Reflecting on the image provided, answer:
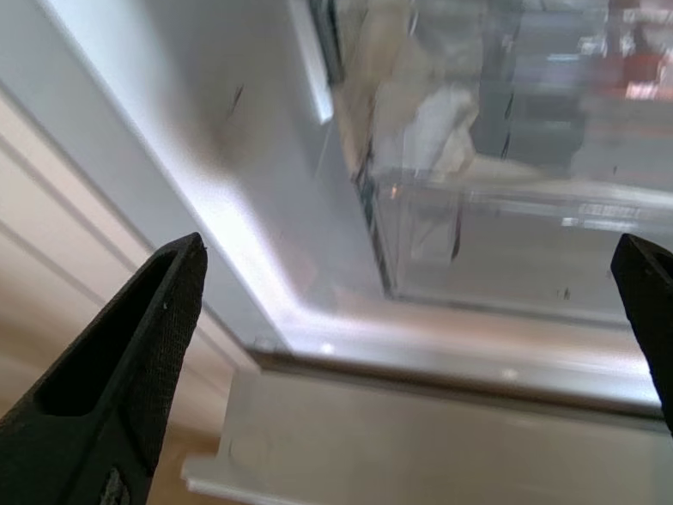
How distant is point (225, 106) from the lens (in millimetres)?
147

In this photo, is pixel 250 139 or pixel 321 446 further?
pixel 321 446

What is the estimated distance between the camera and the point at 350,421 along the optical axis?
266mm

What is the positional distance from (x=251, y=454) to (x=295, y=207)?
14.1cm

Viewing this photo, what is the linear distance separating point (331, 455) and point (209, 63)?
0.626 feet

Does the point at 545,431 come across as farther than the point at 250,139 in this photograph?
Yes

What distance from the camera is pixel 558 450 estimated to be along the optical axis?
23.9 cm

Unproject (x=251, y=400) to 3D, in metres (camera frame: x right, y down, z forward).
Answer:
(-0.043, 0.075, 0.281)

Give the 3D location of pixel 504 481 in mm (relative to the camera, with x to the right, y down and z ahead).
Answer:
(75, 102, 238)

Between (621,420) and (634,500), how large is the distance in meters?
0.034

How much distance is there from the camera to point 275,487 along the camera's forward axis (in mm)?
258

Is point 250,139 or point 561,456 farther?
point 561,456

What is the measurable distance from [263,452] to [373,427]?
0.180 feet

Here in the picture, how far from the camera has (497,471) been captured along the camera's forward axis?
241mm

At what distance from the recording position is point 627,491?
225 millimetres

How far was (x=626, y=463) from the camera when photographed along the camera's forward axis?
23.0cm

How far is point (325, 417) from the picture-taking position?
269 mm

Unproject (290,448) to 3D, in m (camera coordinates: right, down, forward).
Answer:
(-0.022, 0.095, 0.265)

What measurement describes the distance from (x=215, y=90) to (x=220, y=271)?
3.59 inches

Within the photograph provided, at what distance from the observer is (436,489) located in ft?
0.797

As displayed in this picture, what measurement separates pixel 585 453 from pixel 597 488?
15 millimetres
